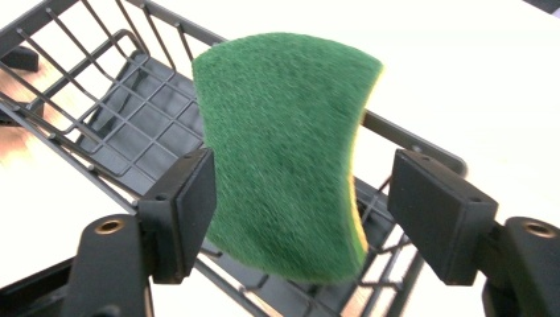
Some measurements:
Could you tell me how far apart the sponge at (284, 152) and the surface at (440, 299) really are?
A. 8.4 centimeters B. 15.4 centimeters C. 28.5 centimeters
B
Let me know the depth of the surface at (226, 23).
A. 17.2 centimeters B. 29.0 centimeters C. 82.5 centimeters D. 48.9 centimeters
B
How much is the distance from the surface at (17, 246) to the surface at (260, 38)?
A. 10.6 centimeters B. 23.2 centimeters
B
What's the depth of the surface at (17, 246) in this frame?
A. 12.4 centimeters B. 20.5 centimeters C. 33.9 centimeters
B
